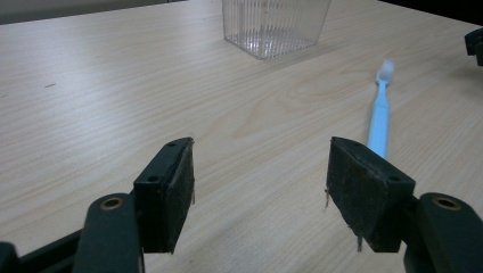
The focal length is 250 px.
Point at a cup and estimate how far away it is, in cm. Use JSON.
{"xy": [275, 26], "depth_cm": 25.7}
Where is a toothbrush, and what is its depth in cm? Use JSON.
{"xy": [379, 113], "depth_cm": 20.3}
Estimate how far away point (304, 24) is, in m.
0.281
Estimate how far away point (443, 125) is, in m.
0.207
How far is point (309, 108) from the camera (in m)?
0.213
